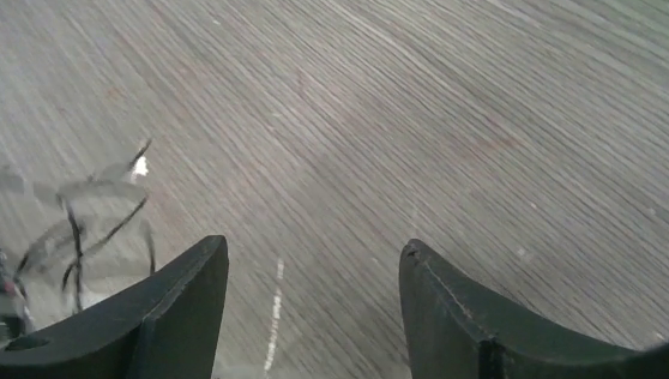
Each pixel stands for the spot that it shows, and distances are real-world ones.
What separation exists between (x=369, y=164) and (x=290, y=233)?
0.044 m

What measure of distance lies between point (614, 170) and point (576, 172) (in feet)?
0.038

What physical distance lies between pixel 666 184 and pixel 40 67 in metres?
0.331

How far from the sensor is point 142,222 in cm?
25.1

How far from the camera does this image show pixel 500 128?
7.65 inches

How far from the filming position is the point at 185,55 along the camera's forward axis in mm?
266

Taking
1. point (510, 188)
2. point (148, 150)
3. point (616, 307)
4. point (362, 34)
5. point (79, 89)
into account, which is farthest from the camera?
point (79, 89)

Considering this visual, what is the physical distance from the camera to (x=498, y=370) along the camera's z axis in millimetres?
68

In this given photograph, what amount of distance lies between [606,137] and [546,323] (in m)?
0.116

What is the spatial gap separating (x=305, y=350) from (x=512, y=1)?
15.9cm

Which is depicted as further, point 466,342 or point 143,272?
point 143,272

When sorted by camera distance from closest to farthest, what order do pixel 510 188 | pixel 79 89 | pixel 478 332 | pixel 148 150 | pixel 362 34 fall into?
pixel 478 332
pixel 510 188
pixel 362 34
pixel 148 150
pixel 79 89

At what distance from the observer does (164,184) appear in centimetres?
25.1

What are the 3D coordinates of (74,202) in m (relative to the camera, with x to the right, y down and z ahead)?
(-0.139, 0.007, 0.273)

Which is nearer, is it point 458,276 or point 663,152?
point 458,276

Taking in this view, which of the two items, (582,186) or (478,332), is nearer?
(478,332)

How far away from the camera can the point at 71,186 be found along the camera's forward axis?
0.277 m

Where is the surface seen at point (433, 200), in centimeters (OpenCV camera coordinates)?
(3.7, 0.4, 19.7)

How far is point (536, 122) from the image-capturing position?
190 millimetres

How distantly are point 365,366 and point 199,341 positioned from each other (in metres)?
0.093

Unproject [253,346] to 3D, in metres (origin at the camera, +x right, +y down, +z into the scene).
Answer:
(-0.033, 0.064, 0.212)

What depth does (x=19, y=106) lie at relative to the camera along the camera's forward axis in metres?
0.312

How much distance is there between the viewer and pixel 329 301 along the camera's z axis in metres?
0.204
